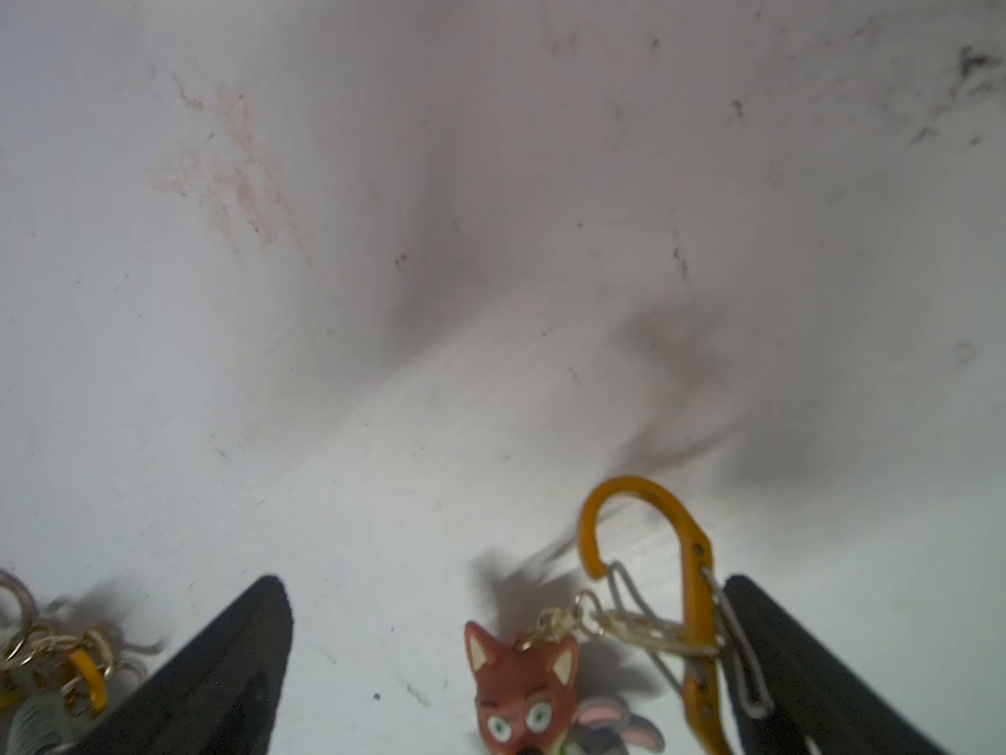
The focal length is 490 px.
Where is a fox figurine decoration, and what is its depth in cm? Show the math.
Position in the image: (525, 674)
Edge pixels: (477, 692), (576, 692)
Span in pixels = 576 - 477 = 99 px
Actual span ≈ 2.3 cm
Depth = focal length × actual span / span in pixels = 490 × 2.3 / 99 = 11.4 cm
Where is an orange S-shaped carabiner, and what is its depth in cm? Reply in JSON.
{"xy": [699, 610], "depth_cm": 10.7}
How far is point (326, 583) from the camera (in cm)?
14.9
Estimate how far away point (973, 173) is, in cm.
9.1
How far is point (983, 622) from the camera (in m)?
0.104
